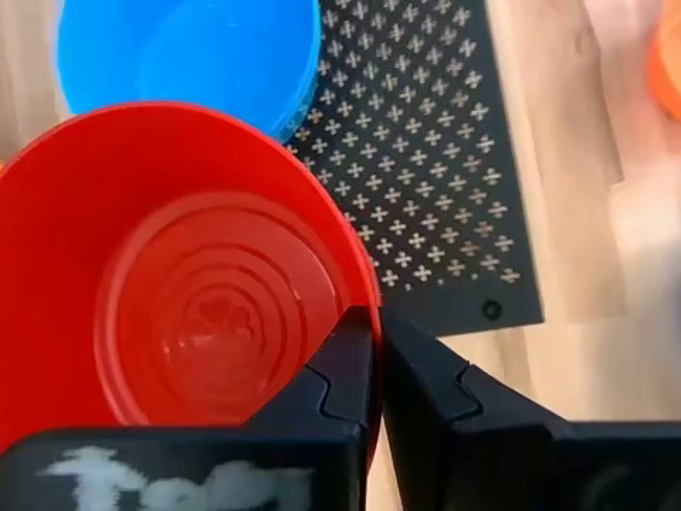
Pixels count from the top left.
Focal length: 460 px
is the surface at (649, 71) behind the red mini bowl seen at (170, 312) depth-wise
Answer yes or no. yes
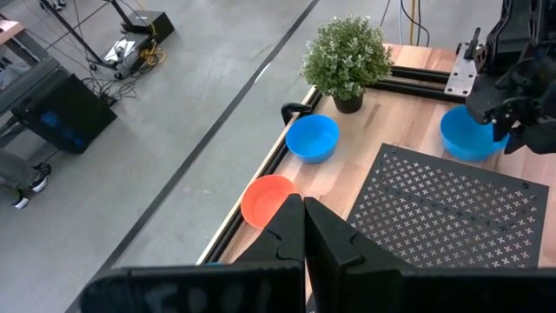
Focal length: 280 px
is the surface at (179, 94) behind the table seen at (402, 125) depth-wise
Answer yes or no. yes
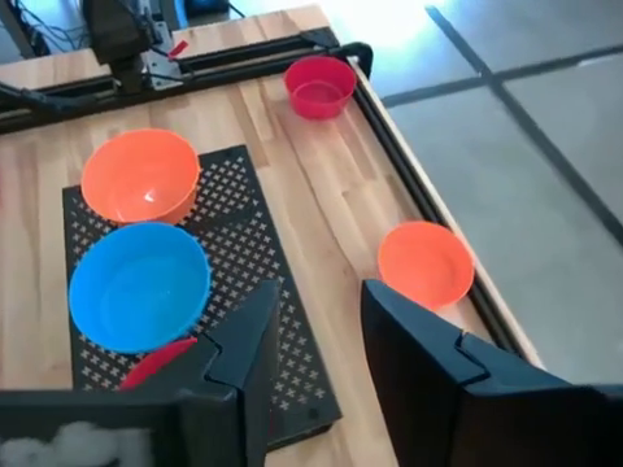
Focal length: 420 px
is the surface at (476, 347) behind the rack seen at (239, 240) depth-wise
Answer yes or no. no
